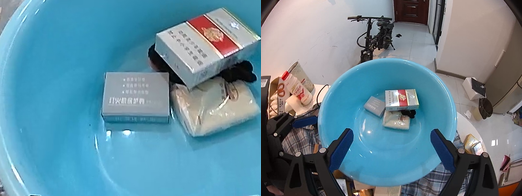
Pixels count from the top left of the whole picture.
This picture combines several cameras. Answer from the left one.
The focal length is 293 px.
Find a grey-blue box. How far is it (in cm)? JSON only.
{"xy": [137, 97], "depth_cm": 27.0}
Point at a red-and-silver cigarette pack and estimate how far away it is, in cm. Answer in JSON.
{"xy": [207, 44], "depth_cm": 24.8}
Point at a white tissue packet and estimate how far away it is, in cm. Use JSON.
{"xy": [214, 106], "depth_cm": 26.4}
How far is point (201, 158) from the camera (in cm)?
26.4
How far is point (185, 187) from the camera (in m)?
0.252
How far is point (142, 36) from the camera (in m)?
0.295
